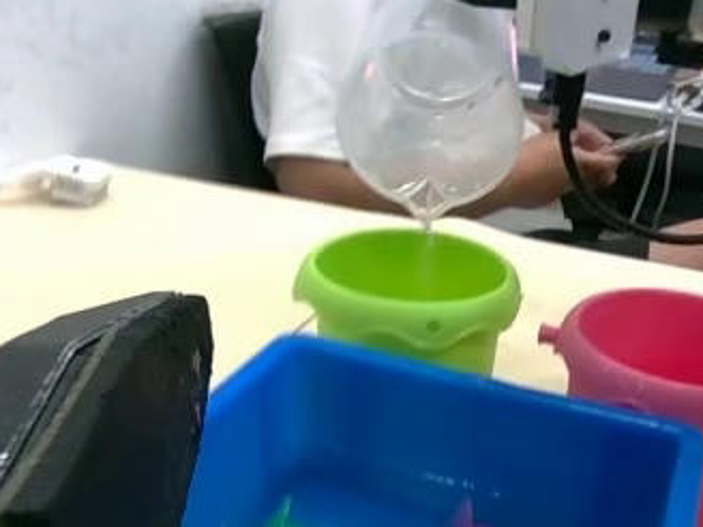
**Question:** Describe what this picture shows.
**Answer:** A clear container pours liquid into a green bucket on a pale table, with a blue bin and a pink bucket nearby and a person in a white shirt behind.

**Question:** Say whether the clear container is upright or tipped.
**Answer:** The clear container is tipped, with liquid pouring from its spout.

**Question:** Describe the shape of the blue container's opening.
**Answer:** The blue container has a roughly rectangular opening with rounded corners.

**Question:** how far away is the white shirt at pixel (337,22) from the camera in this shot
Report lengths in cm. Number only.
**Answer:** 91.0

